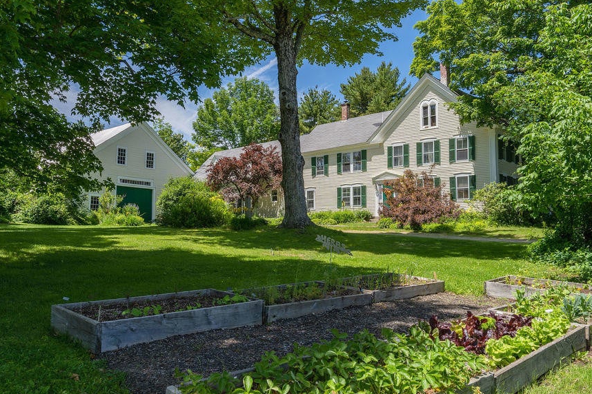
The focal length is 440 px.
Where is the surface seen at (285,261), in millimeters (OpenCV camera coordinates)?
(-250, 1472, 10188)

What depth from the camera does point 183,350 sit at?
424 centimetres

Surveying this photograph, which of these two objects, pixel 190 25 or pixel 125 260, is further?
pixel 125 260

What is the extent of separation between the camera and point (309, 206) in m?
32.5

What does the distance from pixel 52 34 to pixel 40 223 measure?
19.7 m

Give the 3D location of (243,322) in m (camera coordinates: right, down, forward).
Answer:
(-0.60, 1.43, 5.08)

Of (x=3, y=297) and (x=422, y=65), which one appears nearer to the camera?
(x=3, y=297)

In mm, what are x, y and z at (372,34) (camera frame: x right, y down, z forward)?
(3100, -6626, 17975)

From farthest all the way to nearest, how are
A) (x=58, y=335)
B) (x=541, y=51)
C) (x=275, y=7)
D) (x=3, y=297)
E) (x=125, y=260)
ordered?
(x=541, y=51) > (x=275, y=7) > (x=125, y=260) > (x=3, y=297) > (x=58, y=335)

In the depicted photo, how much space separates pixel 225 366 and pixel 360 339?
1231 millimetres

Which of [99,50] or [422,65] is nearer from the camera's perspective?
[99,50]

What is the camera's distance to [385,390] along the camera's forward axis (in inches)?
111

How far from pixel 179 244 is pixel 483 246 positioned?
908 centimetres

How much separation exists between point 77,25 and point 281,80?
380 inches

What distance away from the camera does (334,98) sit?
49654mm

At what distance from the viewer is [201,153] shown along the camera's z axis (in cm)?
4845

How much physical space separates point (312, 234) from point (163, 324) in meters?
10.7

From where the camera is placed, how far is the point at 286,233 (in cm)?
1532

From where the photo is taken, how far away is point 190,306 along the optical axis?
16.8 ft

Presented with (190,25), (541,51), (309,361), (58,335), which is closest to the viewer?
(309,361)

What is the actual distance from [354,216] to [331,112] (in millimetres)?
23931

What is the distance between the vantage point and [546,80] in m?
8.47

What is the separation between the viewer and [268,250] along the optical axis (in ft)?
40.5
